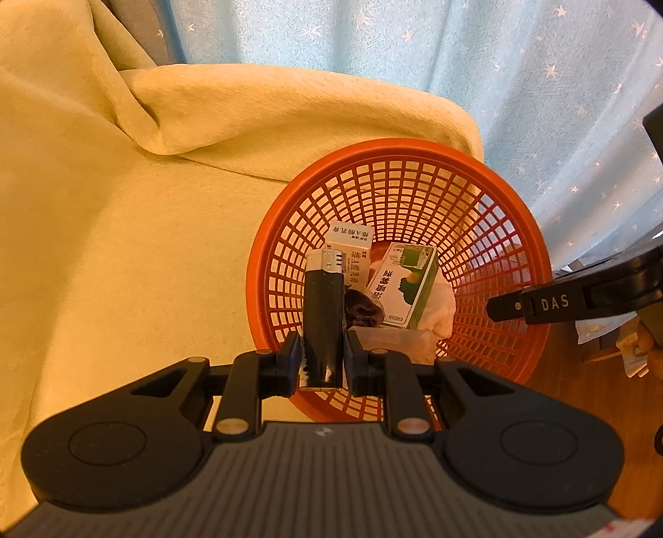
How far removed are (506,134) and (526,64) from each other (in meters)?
0.151

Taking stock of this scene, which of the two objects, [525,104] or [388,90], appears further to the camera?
[525,104]

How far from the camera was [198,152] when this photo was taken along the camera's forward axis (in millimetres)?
446

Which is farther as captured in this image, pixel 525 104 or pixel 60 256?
pixel 525 104

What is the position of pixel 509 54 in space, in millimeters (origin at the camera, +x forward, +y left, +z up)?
(336, -277, 323)

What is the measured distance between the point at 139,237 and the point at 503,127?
638mm

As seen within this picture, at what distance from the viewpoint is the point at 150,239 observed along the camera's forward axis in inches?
16.15

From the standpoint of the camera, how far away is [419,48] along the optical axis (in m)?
0.365

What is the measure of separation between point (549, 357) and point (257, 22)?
1080 mm

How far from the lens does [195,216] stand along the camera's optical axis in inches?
16.91

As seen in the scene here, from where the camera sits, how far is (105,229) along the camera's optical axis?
411 mm

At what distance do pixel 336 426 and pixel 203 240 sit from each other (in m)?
0.397

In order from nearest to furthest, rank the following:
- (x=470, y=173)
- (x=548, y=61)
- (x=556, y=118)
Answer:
(x=470, y=173) → (x=548, y=61) → (x=556, y=118)

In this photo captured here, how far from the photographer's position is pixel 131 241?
407 millimetres

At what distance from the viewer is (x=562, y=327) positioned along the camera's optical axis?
78.9 centimetres

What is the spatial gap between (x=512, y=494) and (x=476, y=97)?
1.812 feet

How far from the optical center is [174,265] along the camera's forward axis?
0.395m

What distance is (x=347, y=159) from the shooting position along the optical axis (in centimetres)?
23.5

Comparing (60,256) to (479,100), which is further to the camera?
(479,100)

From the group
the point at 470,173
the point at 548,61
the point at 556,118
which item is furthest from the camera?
the point at 556,118

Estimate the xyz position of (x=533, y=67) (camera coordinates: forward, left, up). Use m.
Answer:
(0.340, -0.324, 0.313)

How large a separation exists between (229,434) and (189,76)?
44.1cm

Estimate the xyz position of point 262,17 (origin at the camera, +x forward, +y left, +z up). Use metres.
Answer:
(0.337, 0.092, 0.354)
